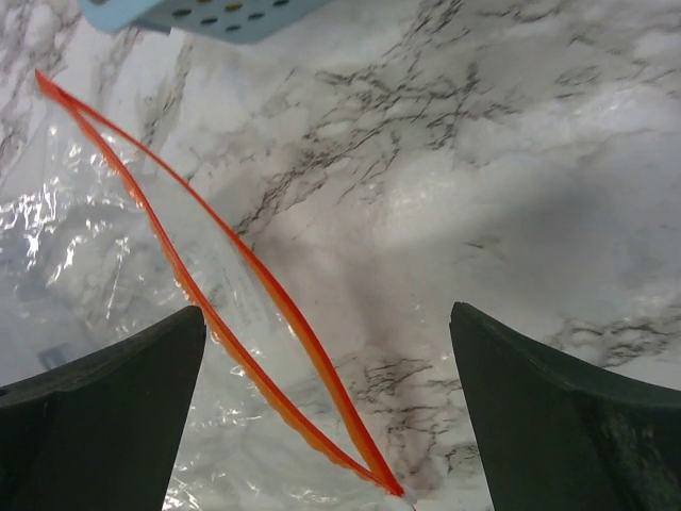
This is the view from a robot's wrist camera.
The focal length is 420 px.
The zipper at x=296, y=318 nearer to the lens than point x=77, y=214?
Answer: Yes
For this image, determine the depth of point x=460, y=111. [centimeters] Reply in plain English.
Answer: About 18 cm.
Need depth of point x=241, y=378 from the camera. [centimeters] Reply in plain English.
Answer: Its depth is about 28 cm.
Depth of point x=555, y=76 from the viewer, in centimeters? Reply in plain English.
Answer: Approximately 16 cm.
